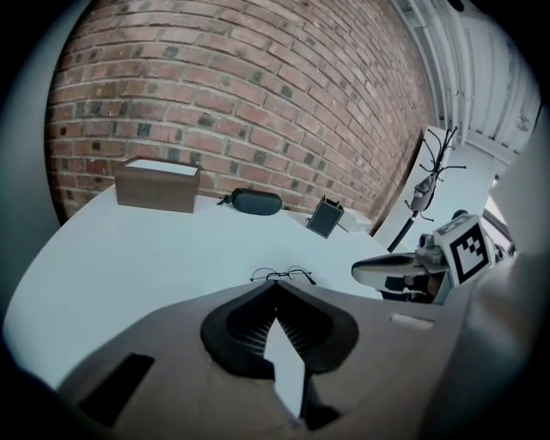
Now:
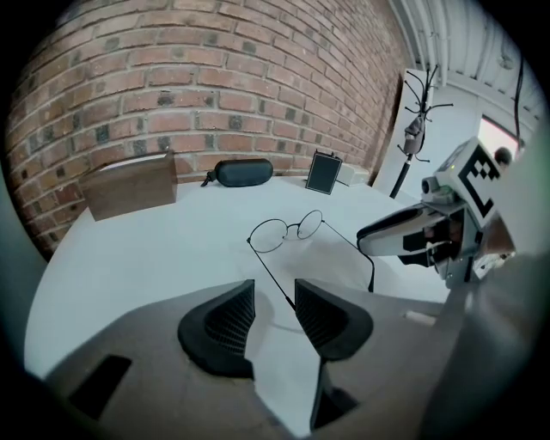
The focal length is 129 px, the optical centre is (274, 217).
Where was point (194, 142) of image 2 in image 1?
[221, 165]
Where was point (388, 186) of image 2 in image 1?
[388, 239]
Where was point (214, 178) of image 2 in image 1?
[230, 201]
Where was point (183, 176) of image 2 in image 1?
[204, 190]
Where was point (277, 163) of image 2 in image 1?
[287, 199]
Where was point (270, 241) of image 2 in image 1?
[262, 269]
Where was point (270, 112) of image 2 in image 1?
[291, 154]
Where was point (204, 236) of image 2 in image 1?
[211, 252]
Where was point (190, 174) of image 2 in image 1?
[210, 189]
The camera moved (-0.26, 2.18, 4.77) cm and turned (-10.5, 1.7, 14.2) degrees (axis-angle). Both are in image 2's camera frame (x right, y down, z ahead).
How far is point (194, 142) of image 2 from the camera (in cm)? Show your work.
Same point in image 1: (221, 165)
Lens distortion: too large to triangulate
Estimated depth ≈ 28.7 cm
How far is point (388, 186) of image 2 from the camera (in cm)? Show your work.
Same point in image 1: (388, 239)
Lens distortion: too large to triangulate
Estimated depth ≈ 96.9 cm
